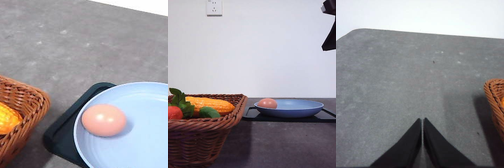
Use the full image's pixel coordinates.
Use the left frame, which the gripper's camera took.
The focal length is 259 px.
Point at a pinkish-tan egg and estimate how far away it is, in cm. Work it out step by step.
Location: (103, 120)
Endpoints: (81, 120), (126, 120)
Apparent size = 126 - 81 = 45 px
Real size ~ 5.9 cm
Depth = focal length * real size / apparent size = 259 * 5.9 / 45 = 34.0 cm
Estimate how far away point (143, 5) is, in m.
0.69
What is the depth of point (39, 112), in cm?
30.8
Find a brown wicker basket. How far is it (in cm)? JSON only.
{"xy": [21, 133], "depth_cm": 28.5}
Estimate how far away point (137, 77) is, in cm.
47.4
